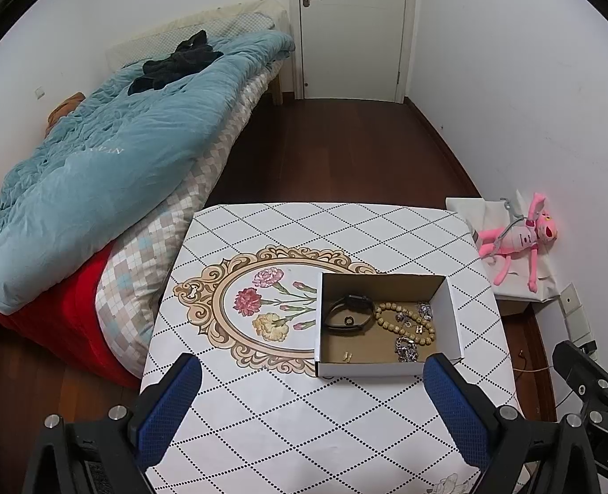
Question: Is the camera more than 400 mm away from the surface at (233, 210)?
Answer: yep

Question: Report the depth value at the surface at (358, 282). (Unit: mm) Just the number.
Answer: 360

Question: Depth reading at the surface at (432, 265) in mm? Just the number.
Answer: 437

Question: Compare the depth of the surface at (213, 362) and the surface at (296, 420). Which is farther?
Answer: surface at (213, 362)

